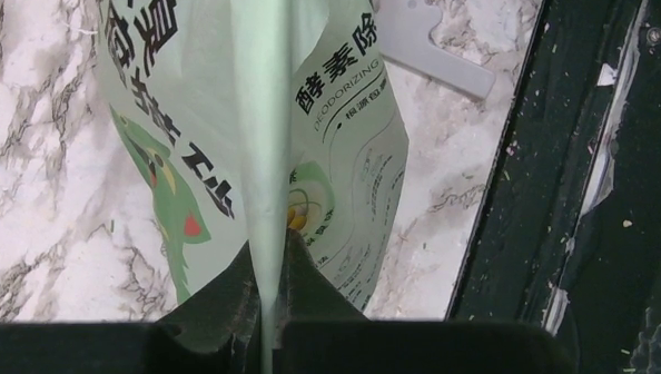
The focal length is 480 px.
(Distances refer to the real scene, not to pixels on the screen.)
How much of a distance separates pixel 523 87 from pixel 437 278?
0.150 m

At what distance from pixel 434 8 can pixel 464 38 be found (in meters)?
0.031

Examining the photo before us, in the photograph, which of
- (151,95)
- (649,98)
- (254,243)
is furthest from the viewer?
(649,98)

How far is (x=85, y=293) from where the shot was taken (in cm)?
33.2

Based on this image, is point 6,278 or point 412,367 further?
point 6,278

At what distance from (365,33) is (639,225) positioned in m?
0.295

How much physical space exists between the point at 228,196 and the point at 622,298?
31.8 centimetres

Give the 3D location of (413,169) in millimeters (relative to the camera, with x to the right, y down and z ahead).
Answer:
(58, -12, 346)

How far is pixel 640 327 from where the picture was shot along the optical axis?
0.348 metres

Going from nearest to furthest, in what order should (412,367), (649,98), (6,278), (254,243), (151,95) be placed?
1. (412,367)
2. (254,243)
3. (151,95)
4. (6,278)
5. (649,98)

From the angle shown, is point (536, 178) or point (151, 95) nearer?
point (151, 95)

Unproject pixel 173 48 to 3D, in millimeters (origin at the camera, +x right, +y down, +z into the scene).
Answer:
(-45, -39, 134)

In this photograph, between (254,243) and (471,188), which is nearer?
(254,243)

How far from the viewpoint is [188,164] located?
0.158 m

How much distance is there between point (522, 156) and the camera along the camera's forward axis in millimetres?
350

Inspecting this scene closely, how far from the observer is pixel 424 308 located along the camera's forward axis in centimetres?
34.4

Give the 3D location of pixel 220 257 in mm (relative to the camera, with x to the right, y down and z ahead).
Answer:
(-40, 26, 173)

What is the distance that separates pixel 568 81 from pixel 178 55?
308 mm

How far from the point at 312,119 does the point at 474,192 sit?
0.225 m

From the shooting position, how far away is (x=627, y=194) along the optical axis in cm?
35.0

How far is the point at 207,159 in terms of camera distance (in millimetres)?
146

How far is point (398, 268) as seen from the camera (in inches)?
13.52

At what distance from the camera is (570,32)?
354 millimetres
